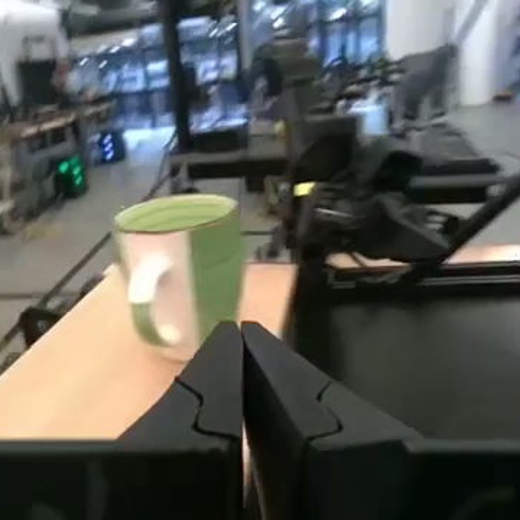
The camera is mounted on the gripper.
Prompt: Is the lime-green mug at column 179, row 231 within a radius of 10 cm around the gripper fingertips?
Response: No.

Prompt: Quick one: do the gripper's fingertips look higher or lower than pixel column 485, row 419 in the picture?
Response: The gripper's fingertips are higher in the picture.

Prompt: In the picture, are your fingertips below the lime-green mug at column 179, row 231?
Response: Yes.

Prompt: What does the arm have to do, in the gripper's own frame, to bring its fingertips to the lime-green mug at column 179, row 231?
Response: Measured from the fingertips in gripper coordinates, the lime-green mug at column 179, row 231 lies 2.2 cm left, 2.7 cm down and 19.2 cm forward.

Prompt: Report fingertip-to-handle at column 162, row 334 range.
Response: The fingertips are 22.2 cm from the handle at column 162, row 334.

